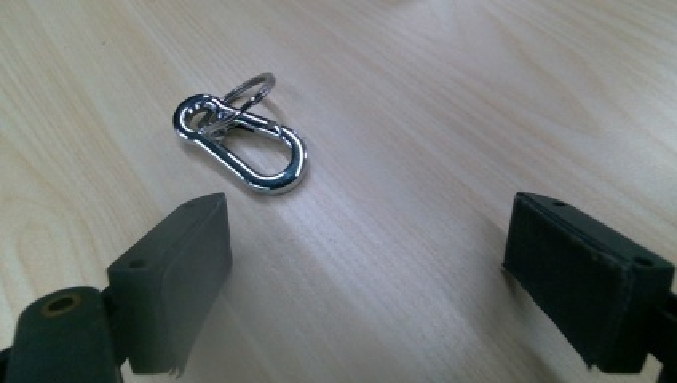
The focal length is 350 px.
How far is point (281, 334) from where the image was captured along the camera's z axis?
0.095 meters

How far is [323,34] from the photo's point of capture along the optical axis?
0.473 feet

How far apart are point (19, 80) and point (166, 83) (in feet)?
0.190

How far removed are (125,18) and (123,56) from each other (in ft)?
0.077

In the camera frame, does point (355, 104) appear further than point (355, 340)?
Yes

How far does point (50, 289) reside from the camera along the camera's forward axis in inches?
3.96

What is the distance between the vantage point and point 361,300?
0.098 m

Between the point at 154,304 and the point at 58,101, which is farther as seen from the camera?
the point at 58,101

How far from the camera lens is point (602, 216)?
0.108 metres

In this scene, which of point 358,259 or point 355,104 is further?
point 355,104

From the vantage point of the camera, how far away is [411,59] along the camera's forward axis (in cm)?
13.8

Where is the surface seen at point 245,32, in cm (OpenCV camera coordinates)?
(-3.9, -6.7, 14.5)

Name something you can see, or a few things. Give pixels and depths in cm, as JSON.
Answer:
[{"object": "silver carabiner", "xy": [248, 147], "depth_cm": 12.0}]

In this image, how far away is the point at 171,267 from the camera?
0.200 feet

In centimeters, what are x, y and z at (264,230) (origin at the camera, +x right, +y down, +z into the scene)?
(-2.3, 1.2, 10.7)

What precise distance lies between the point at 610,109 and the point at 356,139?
0.311ft

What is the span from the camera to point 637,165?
11.6 cm

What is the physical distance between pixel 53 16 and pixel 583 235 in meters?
0.209
